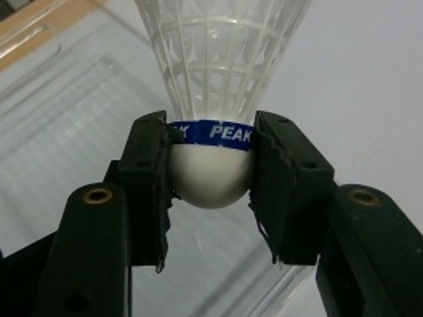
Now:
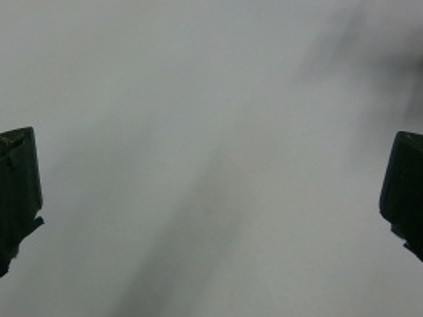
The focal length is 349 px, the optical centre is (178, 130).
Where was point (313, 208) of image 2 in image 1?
out of view
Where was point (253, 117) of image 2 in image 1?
out of view
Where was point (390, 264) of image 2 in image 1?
out of view
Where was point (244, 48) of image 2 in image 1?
out of view
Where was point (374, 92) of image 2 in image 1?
out of view
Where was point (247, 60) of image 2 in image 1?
out of view
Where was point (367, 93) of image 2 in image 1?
out of view
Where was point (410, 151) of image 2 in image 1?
on the gripper
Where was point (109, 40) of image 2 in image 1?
out of view
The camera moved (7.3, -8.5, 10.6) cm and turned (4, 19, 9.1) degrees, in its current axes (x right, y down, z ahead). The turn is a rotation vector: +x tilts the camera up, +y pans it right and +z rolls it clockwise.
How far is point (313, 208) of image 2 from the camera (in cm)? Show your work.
Match in image 1: out of view, so can't triangulate
Estimated depth ≈ 23.8 cm
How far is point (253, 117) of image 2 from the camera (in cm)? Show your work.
Match in image 1: out of view, so can't triangulate
Estimated depth ≈ 27.6 cm
